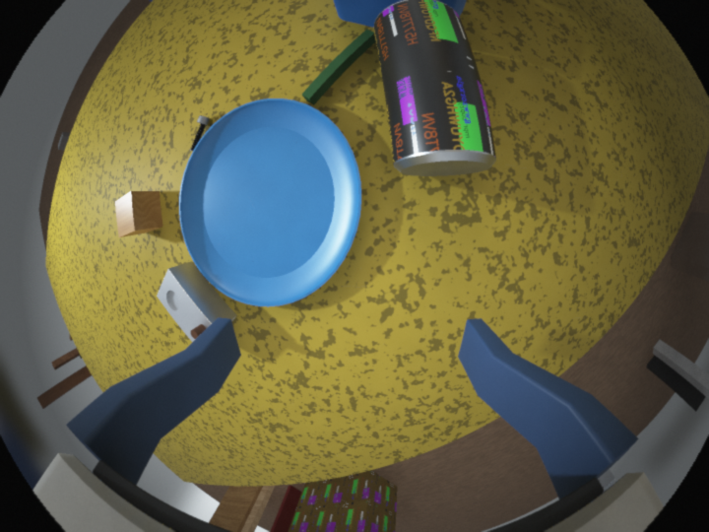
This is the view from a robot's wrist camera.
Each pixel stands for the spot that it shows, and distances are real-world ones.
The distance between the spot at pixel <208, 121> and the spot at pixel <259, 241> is 130 millimetres.
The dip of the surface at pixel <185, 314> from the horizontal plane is 0°.
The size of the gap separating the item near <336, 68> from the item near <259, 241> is 6 millimetres.
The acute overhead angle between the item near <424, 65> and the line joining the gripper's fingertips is 85°.
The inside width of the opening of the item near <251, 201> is 172 millimetres.
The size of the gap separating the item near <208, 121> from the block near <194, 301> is 111 millimetres.
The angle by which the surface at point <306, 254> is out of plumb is 89°.
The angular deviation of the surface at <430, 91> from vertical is 73°.
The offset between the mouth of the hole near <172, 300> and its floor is 4 millimetres.
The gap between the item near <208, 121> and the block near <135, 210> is 70 millimetres.
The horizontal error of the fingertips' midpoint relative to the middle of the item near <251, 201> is 113 millimetres.
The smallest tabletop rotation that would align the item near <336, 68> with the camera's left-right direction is 51°.
